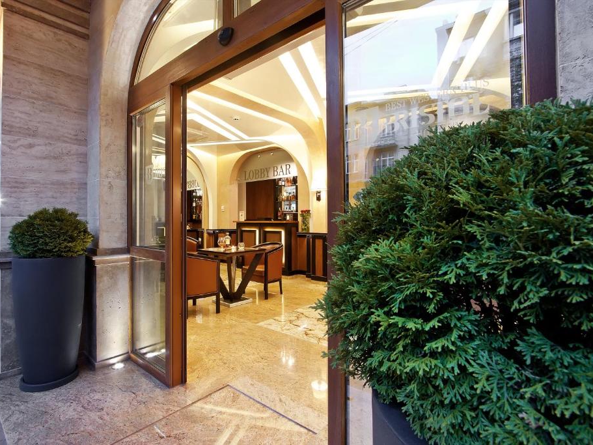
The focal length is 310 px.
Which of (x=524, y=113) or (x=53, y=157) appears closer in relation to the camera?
(x=524, y=113)

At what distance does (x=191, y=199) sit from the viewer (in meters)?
13.6

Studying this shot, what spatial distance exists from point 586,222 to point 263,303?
199 inches

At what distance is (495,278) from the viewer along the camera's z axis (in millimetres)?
610

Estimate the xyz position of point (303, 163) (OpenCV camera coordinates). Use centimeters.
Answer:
(16, -159, 830)

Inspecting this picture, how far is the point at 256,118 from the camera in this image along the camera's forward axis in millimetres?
6955

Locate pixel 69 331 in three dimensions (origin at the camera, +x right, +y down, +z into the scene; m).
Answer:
(-1.94, 0.93, 2.56)

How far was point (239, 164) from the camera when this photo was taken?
35.5 ft

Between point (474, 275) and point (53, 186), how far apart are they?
3639 mm

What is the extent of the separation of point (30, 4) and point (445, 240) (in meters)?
4.15

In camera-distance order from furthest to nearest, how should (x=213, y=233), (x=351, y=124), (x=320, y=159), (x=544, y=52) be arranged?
(x=213, y=233) > (x=320, y=159) > (x=351, y=124) > (x=544, y=52)

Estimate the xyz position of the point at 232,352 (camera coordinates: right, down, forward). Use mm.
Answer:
(-690, 1373, 3253)

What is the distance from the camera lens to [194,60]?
2.30 m

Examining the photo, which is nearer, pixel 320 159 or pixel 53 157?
pixel 53 157

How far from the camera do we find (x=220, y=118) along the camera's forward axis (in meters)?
7.05

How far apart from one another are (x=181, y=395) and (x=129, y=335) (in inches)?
42.0

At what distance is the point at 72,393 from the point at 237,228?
6901 millimetres

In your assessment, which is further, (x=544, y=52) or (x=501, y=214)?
(x=544, y=52)

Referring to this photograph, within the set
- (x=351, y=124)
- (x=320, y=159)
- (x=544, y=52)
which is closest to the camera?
(x=544, y=52)

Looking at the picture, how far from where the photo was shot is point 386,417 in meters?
0.71

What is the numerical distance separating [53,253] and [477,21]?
3.13 m

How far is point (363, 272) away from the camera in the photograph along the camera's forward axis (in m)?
0.73

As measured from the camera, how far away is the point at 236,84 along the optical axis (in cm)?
535
